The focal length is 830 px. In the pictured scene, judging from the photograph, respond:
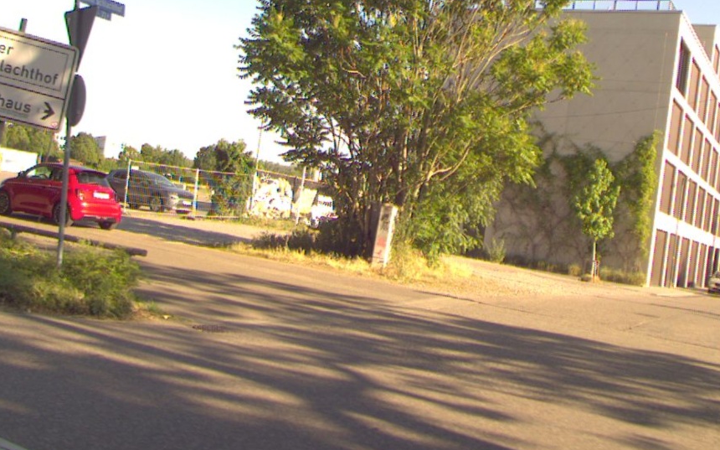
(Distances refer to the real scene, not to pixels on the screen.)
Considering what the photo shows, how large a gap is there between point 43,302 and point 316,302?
5.23 meters

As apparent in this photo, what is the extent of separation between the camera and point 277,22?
18.2 metres

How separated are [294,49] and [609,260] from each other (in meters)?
31.6

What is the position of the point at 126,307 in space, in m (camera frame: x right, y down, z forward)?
(-2.69, 0.91, 9.55)

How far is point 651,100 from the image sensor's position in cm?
4480

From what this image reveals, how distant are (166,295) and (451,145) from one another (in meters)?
9.66

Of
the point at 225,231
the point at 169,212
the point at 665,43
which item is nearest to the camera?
the point at 225,231

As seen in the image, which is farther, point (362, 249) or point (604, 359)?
point (362, 249)

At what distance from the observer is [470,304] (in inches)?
622

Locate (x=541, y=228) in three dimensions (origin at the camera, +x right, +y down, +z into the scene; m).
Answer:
(10.31, 0.15, 47.23)

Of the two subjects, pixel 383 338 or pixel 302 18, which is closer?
pixel 383 338

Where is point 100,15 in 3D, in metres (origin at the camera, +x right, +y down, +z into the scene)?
(-3.09, -2.40, 9.70)

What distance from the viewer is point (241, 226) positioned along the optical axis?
3427 cm

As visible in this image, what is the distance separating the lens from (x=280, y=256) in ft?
65.3

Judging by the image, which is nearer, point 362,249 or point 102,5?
point 102,5

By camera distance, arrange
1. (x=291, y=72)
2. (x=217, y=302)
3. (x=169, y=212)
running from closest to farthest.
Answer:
(x=217, y=302), (x=291, y=72), (x=169, y=212)

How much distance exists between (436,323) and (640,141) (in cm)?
3558

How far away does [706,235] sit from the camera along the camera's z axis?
63.3m

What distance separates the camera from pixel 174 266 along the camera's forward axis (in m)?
16.0

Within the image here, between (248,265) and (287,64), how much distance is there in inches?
173

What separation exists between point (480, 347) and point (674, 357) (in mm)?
3394

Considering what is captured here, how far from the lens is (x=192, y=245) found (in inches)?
878

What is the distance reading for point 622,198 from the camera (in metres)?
45.2
